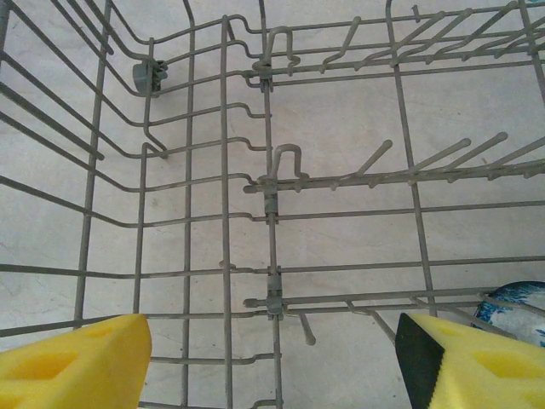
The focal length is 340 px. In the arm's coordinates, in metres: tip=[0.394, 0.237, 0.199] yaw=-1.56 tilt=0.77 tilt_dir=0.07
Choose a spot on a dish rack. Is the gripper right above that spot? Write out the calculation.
Dish rack: at (478, 48)
Spot straight below the gripper: (285, 320)
Gap right in the picture ≈ 0.174 m
Gap up in the picture ≈ 0.225 m
Picture right, in the arm's axes = (cos(yaw), sin(yaw)) = (cos(-1.56), sin(-1.56)) = (0.011, -1.000)
Picture up, in the arm's axes = (-sin(yaw), cos(yaw)) = (1.000, 0.011)
Move = gap right * picture right + gap up * picture up = 0.174 * (0.011, -1.000) + 0.225 * (1.000, 0.011) = (0.227, -0.172) m
New position = tip + move = (0.394, 0.237) + (0.227, -0.172) = (0.621, 0.065) m
Length of the move = sqrt(0.227^2 + (-0.172)^2) = 0.285 m
Lined up (within 0.02 m)? 0.285 >= 0.02, so no
